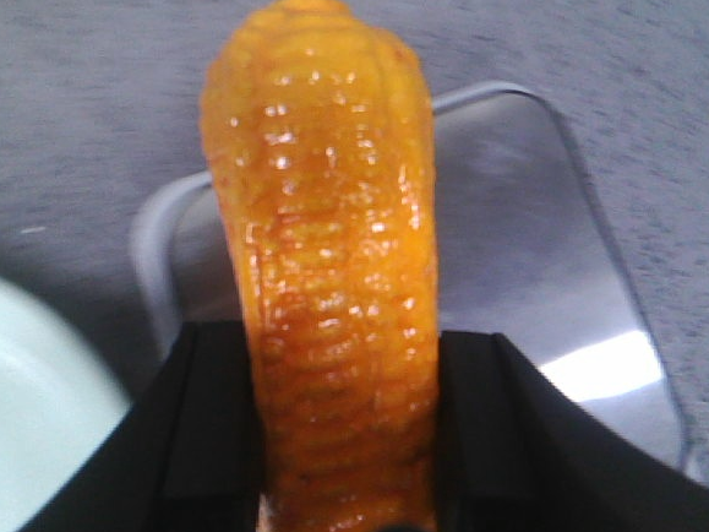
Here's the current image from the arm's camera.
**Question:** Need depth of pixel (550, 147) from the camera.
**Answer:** 8.3 in

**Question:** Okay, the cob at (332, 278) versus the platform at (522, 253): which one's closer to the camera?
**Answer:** the cob

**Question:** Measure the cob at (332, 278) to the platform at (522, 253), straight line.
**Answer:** 4.4 in

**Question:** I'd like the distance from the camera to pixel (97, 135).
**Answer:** 8.2 in

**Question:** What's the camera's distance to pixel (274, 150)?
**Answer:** 3.7 in

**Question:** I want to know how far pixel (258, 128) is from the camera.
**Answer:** 3.7 in

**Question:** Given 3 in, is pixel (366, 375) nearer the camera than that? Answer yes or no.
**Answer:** no

